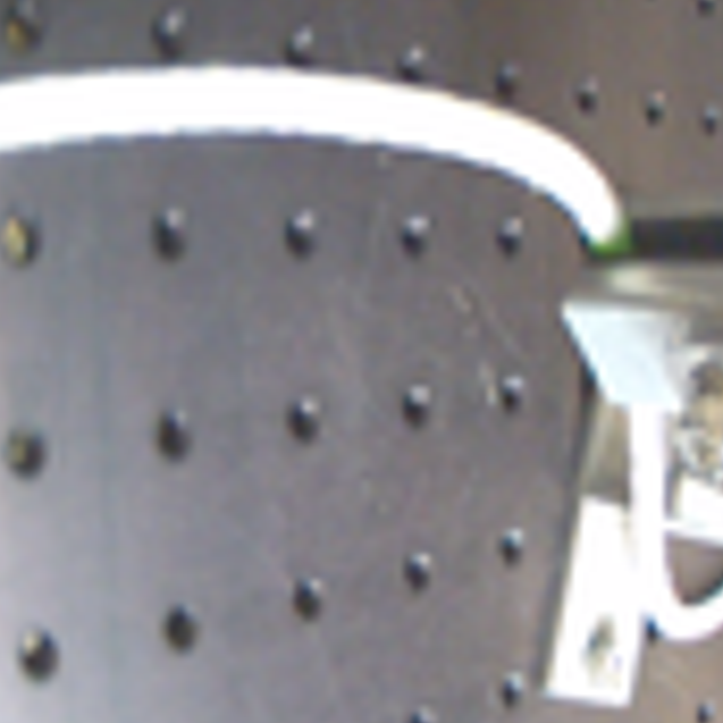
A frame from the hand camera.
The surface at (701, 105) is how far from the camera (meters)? roughly 0.215 m
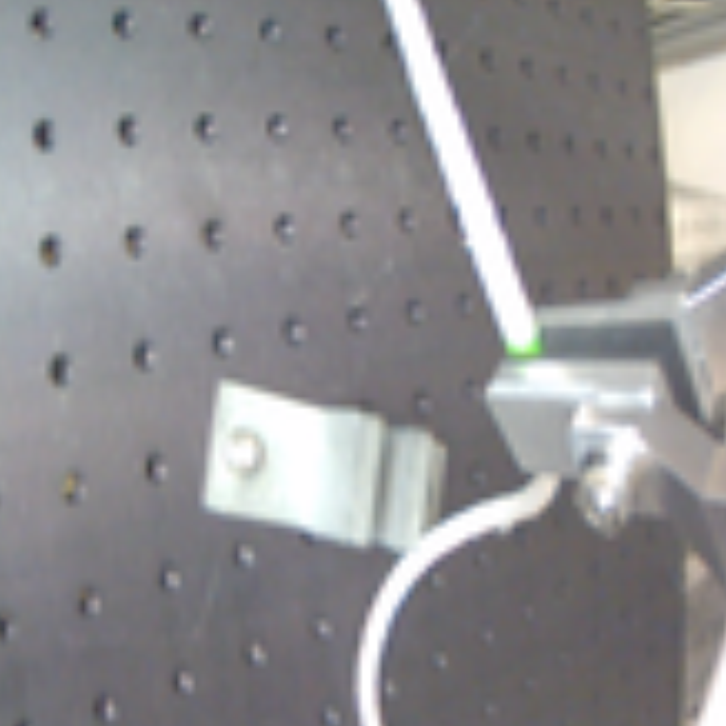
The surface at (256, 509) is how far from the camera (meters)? roughly 0.209 m
